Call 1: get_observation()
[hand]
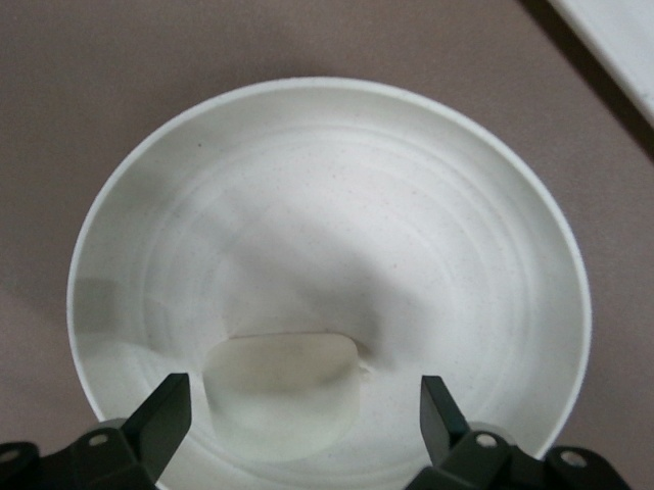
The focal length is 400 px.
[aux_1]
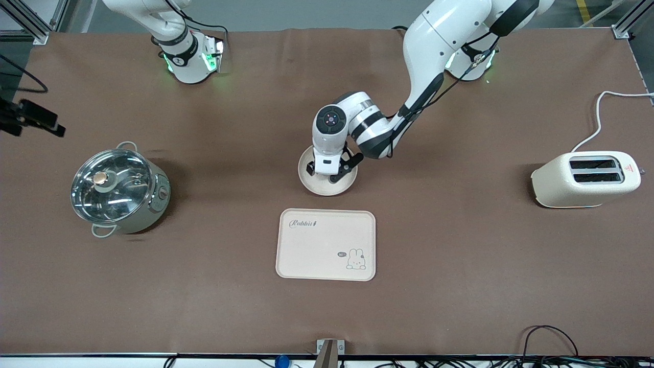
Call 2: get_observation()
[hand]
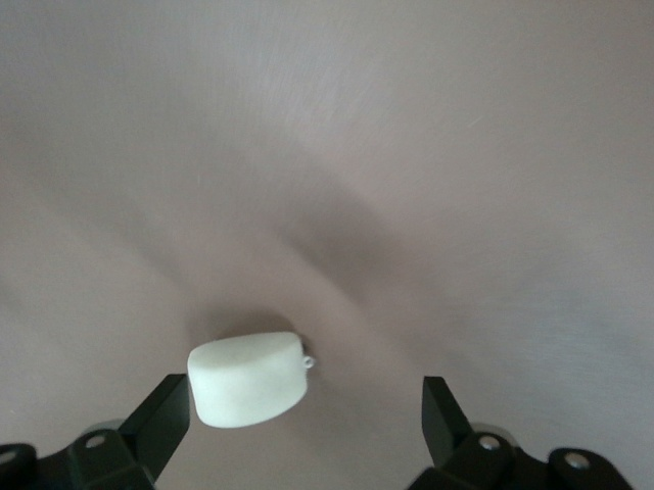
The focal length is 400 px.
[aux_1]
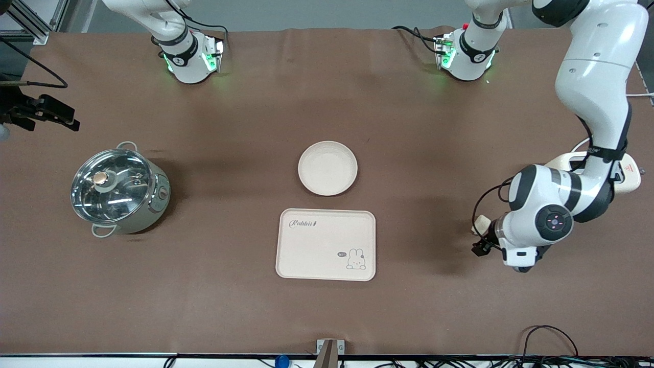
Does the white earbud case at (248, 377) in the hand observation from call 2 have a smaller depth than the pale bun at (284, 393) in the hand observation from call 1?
No
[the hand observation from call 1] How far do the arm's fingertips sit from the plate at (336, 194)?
85 mm
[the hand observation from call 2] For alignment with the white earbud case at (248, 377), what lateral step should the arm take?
Left by 30 mm
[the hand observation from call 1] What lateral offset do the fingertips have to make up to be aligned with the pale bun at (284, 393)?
Left by 8 mm
